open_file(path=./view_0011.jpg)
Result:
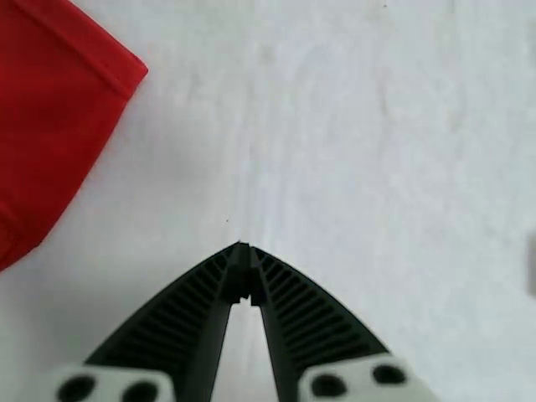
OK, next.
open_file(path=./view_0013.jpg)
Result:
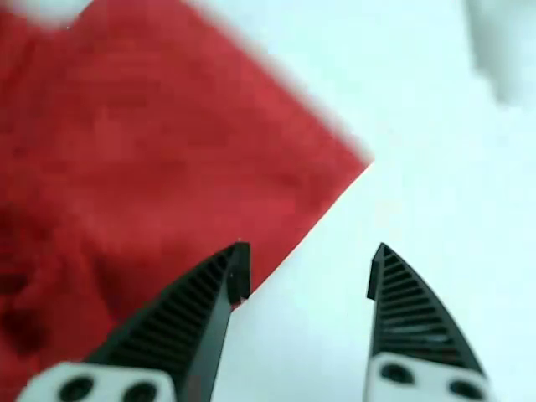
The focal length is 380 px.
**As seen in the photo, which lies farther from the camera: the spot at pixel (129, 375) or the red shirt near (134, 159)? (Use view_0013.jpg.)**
The red shirt near (134, 159)

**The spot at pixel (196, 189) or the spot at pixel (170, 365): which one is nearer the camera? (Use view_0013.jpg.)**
The spot at pixel (170, 365)

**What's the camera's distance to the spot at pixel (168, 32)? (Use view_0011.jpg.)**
15.5 centimeters

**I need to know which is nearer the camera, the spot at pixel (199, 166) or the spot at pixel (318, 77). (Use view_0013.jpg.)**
The spot at pixel (318, 77)

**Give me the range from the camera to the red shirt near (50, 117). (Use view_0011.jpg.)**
16.3 centimeters

